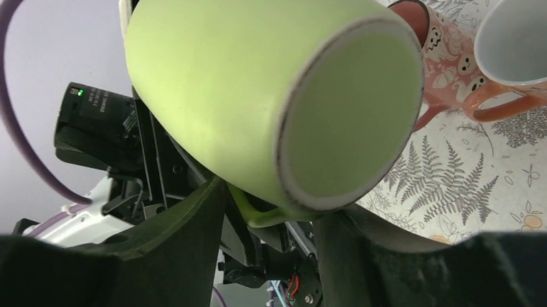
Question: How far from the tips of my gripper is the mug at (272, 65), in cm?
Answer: 8.2

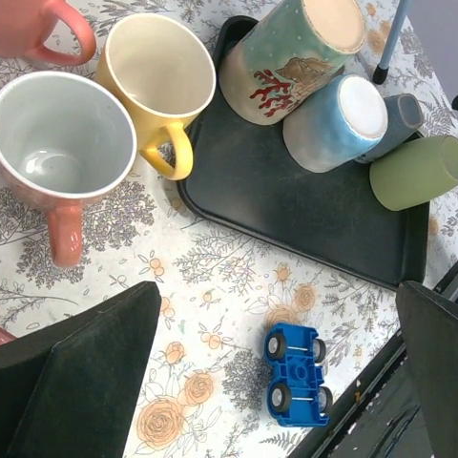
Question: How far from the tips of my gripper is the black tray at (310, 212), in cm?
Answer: 33.2

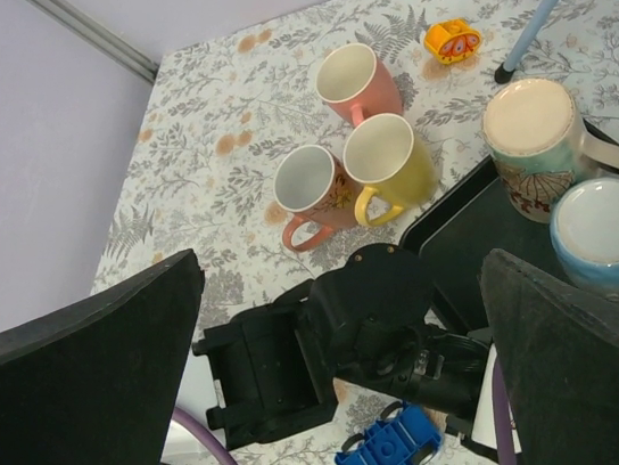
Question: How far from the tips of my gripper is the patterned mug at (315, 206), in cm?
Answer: 37.5

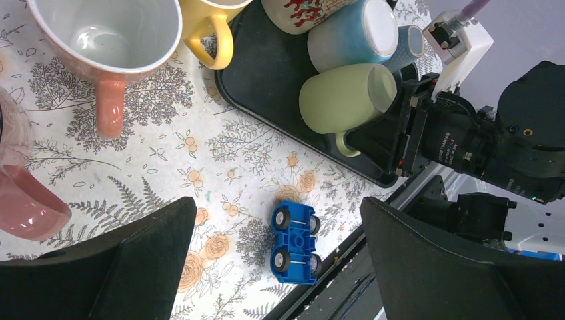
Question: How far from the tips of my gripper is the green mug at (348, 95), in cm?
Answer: 21.3

